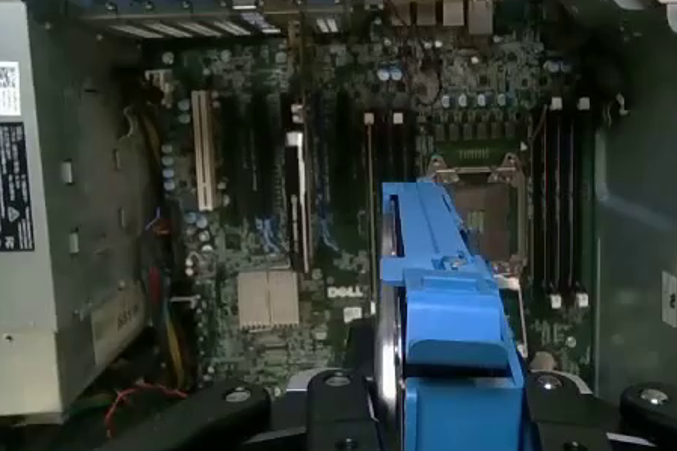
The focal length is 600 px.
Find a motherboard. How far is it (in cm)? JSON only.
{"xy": [290, 214], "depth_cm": 37.1}
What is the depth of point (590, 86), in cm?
43.0
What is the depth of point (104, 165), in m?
0.357
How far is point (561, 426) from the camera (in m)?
0.095
